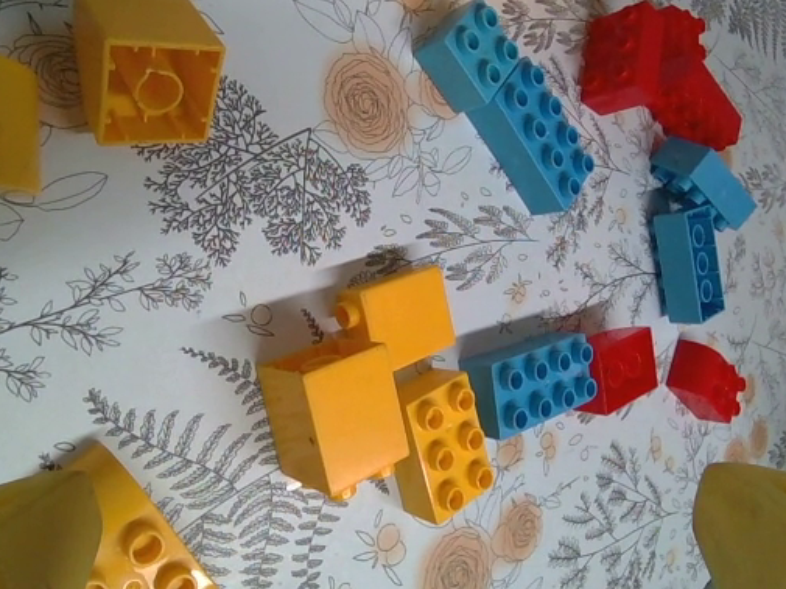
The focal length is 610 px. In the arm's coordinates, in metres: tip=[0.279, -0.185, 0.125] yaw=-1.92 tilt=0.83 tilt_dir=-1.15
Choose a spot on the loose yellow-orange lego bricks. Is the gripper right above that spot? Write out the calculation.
Loose yellow-orange lego bricks: pixel (383, 395)
Going straight down, the gripper lands at: (167, 417)
Gap right in the image ≈ 0.057 m
Gap up in the image ≈ 0.005 m
Image right, in the arm's axes = (cos(yaw), sin(yaw)) = (cos(-1.92), sin(-1.92)) = (-0.342, -0.940)
Image up, in the arm's axes = (-sin(yaw), cos(yaw)) = (0.940, -0.342)
Move = gap right · image right + gap up · image up = 0.057 · (-0.342, -0.940) + 0.005 · (0.940, -0.342) = (-0.015, -0.055) m
Target = tip + move = (0.279, -0.185) + (-0.015, -0.055) = (0.264, -0.240) m
Length of the move = √((-0.015)² + (-0.055)²) = 0.057 m
Lined up (within 0.02 m)? 0.057 ≥ 0.02, so no
